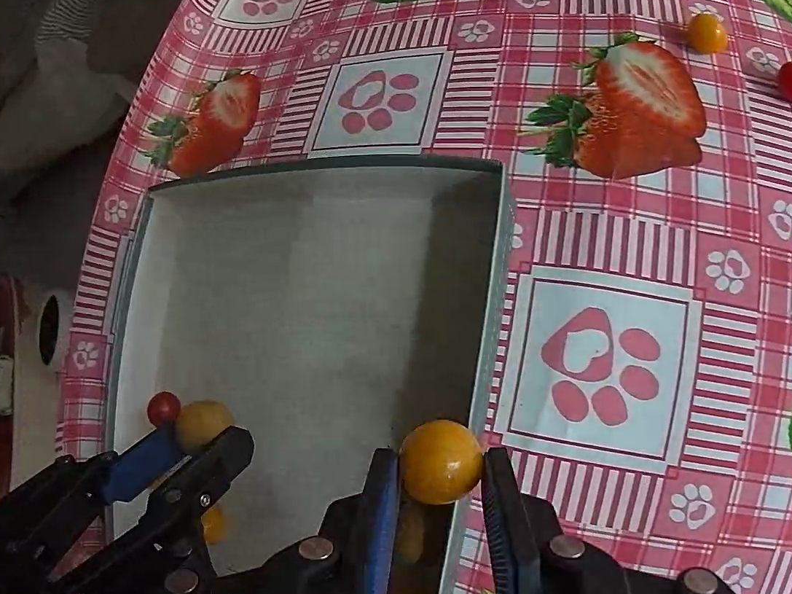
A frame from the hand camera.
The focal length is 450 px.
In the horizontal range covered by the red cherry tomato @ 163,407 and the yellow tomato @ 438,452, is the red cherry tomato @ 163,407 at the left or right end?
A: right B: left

B

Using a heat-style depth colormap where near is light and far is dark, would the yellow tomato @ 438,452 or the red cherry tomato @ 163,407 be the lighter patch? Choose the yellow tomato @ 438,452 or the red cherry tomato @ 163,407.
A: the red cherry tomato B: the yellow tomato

B

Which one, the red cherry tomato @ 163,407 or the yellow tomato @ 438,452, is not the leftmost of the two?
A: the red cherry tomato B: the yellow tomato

B

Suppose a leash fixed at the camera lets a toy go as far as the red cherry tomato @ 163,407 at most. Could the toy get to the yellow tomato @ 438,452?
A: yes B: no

A

